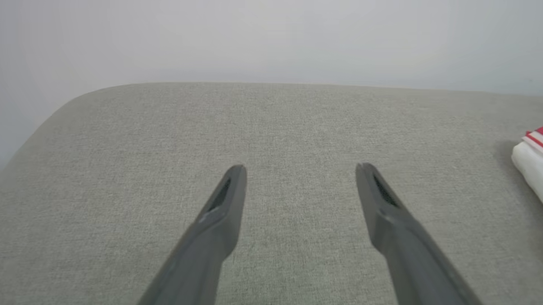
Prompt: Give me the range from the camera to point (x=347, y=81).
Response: Somewhere near 55.8 cm.

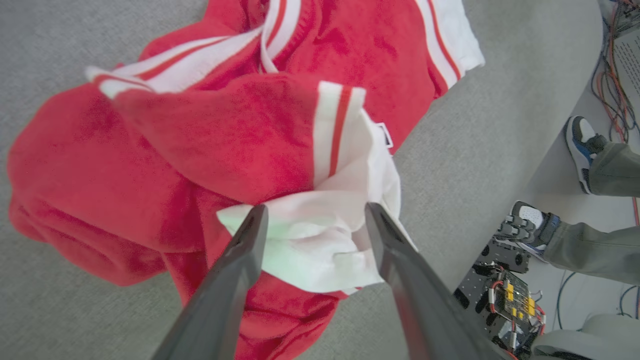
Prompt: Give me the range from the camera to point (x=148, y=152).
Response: Somewhere near 13.2 cm.

